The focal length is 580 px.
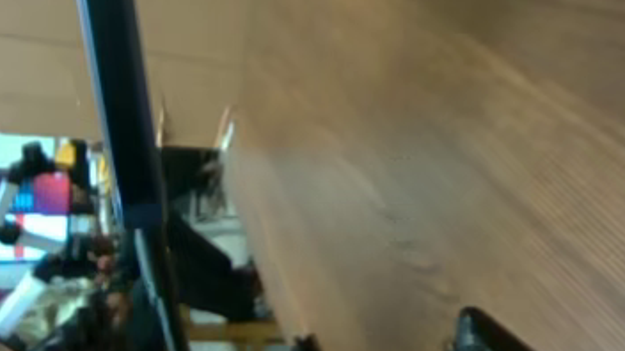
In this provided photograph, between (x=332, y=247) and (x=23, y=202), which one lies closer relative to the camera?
(x=332, y=247)

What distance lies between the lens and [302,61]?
26.63 inches

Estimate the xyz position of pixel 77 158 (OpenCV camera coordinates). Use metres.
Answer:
(-1.093, -0.081, 2.652)

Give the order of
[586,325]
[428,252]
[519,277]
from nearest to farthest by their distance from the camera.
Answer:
[586,325] → [519,277] → [428,252]

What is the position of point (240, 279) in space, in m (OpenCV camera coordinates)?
(-0.286, 0.406, 2.326)

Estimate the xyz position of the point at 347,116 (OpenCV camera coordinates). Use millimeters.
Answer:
(34, -60, 569)

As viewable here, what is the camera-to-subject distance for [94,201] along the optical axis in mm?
2702

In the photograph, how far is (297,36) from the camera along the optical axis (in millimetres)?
690

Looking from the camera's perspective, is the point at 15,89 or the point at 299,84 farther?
the point at 15,89

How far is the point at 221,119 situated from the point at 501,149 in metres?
0.620

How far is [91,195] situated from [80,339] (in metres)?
2.805

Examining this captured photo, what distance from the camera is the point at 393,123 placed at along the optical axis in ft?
1.616

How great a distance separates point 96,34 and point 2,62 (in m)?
0.796

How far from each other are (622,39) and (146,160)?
0.284 metres

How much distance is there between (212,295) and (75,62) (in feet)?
4.966

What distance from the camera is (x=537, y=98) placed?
13.61 inches

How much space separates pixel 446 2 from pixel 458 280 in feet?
0.668

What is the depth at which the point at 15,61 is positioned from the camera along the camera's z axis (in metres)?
0.766

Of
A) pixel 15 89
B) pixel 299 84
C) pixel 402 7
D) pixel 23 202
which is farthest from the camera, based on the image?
pixel 23 202

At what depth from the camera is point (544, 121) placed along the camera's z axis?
34.0 centimetres

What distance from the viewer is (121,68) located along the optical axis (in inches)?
3.28

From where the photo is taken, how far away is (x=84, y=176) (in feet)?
8.779

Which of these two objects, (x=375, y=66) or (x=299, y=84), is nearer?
(x=375, y=66)
